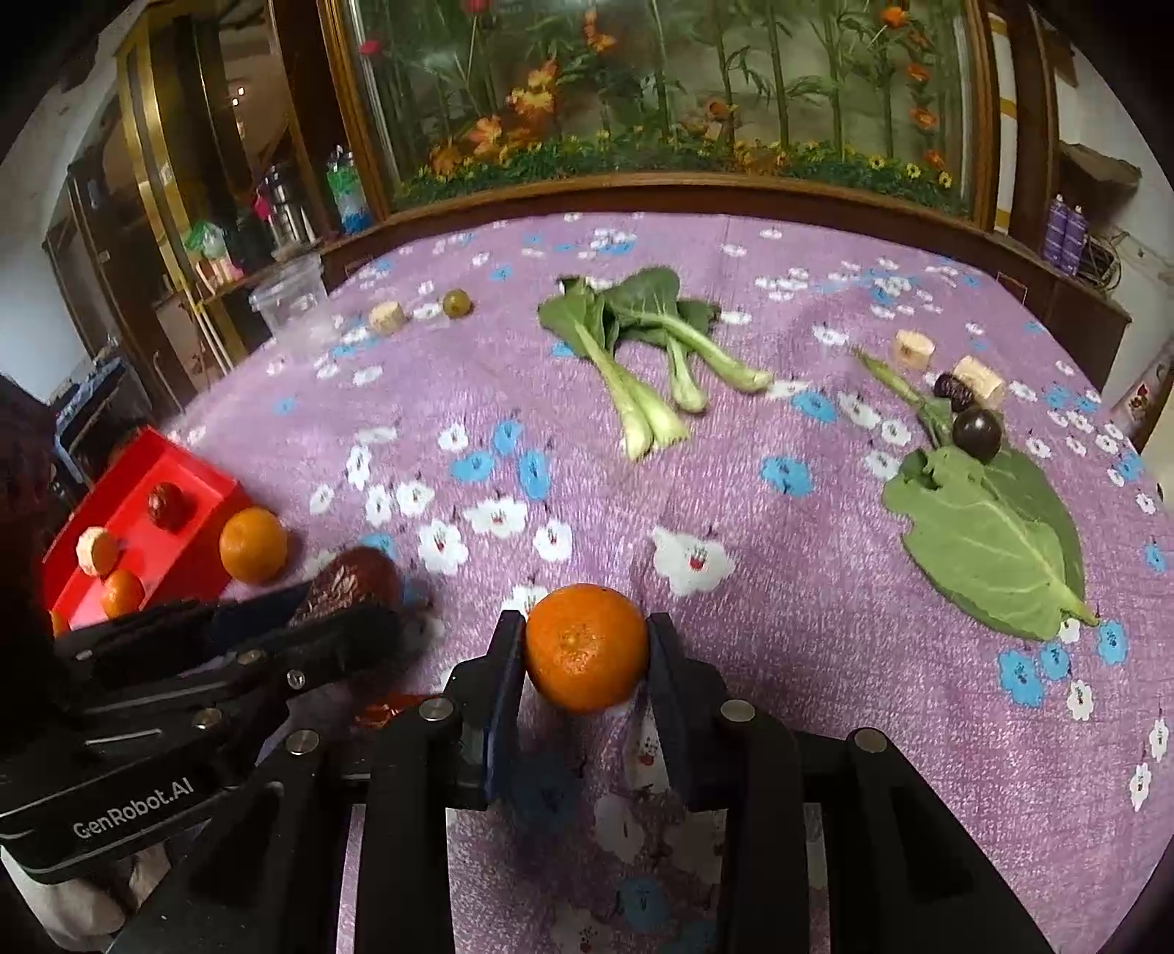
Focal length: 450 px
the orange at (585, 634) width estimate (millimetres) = 30
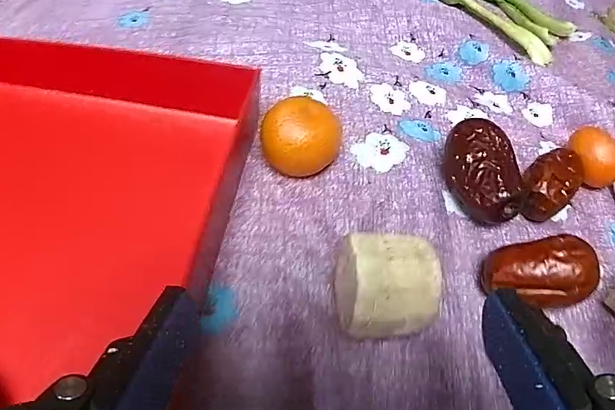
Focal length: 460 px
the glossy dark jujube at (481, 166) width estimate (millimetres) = 33
